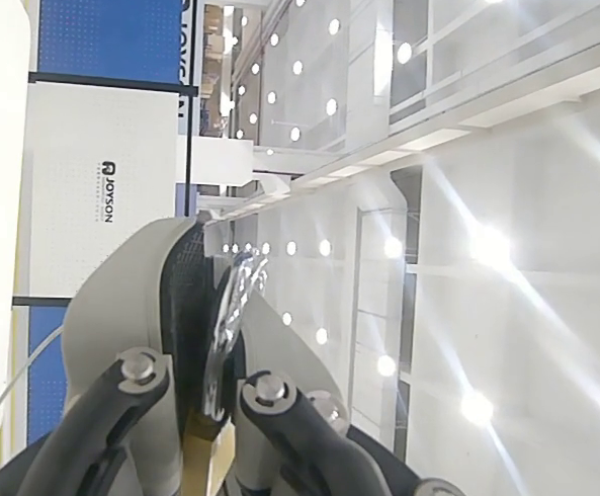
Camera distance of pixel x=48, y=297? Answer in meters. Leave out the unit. 2.93
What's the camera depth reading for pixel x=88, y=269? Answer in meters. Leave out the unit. 3.00
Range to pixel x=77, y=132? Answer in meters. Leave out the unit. 2.97
